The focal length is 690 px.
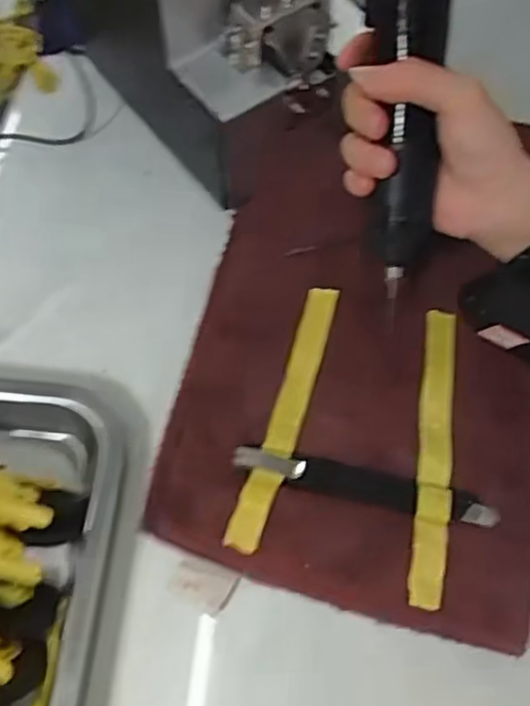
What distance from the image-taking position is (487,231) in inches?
14.52

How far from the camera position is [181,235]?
0.45 meters

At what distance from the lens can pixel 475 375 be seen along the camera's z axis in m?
0.39

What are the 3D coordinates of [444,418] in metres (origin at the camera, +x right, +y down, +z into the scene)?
(0.097, 0.036, 0.374)

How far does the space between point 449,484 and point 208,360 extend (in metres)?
0.15

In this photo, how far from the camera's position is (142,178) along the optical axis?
46.4 centimetres

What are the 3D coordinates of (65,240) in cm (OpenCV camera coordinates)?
(-13.3, -7.5, 45.3)

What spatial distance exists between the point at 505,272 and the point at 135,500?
9.02 inches

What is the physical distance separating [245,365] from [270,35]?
0.19 metres

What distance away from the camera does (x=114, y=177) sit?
1.526 feet

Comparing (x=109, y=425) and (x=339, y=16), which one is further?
(x=339, y=16)

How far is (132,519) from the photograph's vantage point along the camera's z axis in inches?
13.62

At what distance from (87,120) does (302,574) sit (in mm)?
338

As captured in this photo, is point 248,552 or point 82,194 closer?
point 248,552

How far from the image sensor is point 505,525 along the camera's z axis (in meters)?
0.35

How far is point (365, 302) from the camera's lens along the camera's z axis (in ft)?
1.35

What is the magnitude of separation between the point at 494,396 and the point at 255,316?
0.14 meters

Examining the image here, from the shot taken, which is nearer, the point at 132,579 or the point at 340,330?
the point at 132,579

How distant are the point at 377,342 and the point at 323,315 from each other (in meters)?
0.04

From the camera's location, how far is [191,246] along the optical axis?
1.463 feet

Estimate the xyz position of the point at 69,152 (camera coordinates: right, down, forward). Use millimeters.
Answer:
(-135, -138, 470)

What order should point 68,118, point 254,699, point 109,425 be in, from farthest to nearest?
point 68,118
point 109,425
point 254,699

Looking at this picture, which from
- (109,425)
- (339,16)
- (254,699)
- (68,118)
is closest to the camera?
(254,699)
